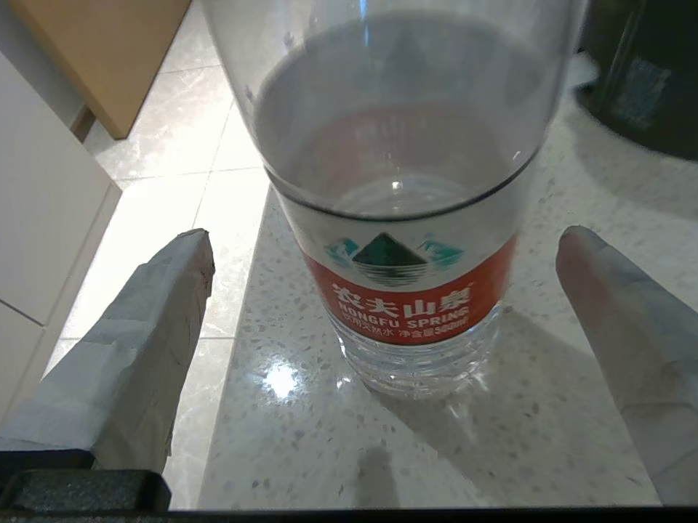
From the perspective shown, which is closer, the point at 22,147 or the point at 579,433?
the point at 579,433

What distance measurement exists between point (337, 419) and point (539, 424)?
0.078 m

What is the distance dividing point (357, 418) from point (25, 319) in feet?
4.291

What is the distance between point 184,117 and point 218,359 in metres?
1.121

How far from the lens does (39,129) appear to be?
126.5 centimetres

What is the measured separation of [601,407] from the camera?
0.175 meters

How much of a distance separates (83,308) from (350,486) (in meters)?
1.448

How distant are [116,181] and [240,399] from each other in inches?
68.09

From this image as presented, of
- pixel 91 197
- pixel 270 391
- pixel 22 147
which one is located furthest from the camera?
pixel 91 197

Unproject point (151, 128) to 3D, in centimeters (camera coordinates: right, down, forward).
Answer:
(-78.4, -52.9, 185.9)

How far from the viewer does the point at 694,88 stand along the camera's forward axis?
0.205 meters

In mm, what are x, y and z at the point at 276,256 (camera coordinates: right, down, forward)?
(-38, -3, 247)

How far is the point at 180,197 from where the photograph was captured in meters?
1.586

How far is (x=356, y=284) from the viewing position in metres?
0.112

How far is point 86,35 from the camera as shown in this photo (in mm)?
1596

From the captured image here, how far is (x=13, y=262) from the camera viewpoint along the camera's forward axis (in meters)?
1.169

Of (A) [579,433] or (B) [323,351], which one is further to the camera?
(B) [323,351]

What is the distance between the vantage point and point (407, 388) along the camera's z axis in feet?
0.593

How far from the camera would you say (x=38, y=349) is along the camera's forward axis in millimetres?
1224

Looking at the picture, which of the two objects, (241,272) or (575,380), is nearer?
(575,380)

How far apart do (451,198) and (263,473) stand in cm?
14.5

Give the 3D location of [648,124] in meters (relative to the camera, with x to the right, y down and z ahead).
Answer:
(0.145, -0.066, 0.229)

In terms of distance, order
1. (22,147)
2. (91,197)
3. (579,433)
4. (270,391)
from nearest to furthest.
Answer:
(579,433), (270,391), (22,147), (91,197)
